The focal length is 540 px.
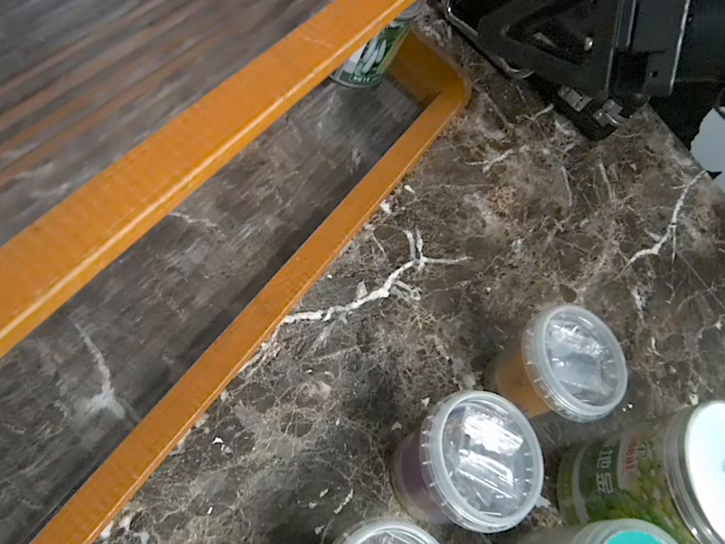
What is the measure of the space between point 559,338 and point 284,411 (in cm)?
17.8

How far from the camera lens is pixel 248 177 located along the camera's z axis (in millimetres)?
381

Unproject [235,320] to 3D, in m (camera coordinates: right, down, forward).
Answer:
(-0.080, 0.028, 0.329)

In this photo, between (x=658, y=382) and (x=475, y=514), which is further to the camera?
(x=658, y=382)

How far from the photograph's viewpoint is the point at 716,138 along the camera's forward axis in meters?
0.695

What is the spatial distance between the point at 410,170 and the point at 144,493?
0.980 ft

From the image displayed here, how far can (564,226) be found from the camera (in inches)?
19.62

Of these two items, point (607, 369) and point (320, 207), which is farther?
point (320, 207)

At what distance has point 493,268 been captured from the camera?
0.441 metres

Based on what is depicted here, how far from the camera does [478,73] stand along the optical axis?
1.791 ft

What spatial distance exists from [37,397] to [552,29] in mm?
331

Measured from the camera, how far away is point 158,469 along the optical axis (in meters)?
0.275

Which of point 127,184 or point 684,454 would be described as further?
point 684,454

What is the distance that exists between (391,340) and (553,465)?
0.467ft

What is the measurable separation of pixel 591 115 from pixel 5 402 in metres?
0.532

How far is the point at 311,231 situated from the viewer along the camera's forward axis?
380mm

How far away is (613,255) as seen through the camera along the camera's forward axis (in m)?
0.508

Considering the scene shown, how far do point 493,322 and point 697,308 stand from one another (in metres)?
0.235

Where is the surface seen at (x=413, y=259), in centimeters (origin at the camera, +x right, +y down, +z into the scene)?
(3.5, -0.7, 41.1)

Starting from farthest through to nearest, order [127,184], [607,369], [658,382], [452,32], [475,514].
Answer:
1. [452,32]
2. [658,382]
3. [607,369]
4. [475,514]
5. [127,184]

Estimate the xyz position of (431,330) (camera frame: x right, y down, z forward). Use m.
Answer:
(0.047, 0.040, 0.389)

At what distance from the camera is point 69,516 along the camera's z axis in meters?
0.230

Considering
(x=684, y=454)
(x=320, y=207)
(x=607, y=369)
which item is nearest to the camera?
(x=684, y=454)
